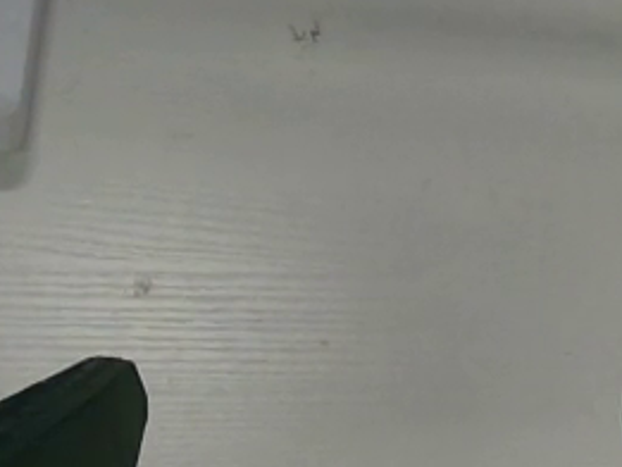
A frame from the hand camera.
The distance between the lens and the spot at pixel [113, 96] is 16in.
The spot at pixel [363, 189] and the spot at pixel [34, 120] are 5in apart.
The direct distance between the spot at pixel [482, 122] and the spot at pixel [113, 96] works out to 6in.
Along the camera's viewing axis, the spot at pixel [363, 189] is 16in out.
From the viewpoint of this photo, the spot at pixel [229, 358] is 15in away.
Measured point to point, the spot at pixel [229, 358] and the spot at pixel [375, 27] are 7in apart.
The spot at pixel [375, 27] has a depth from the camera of 17in.
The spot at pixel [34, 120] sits 16in from the camera.
